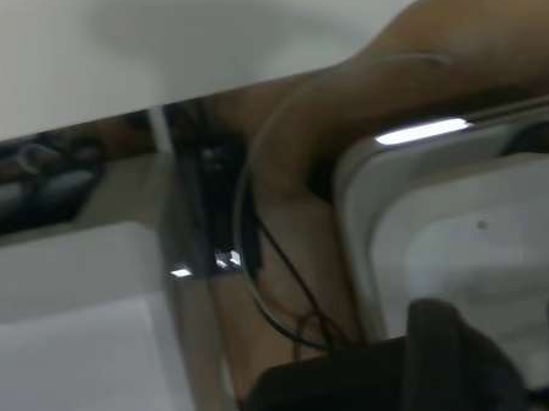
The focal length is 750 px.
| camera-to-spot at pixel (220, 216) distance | 46 cm |
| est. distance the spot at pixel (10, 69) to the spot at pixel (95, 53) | 4 cm |
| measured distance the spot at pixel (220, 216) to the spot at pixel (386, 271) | 11 cm |
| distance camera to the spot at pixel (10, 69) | 39 cm |
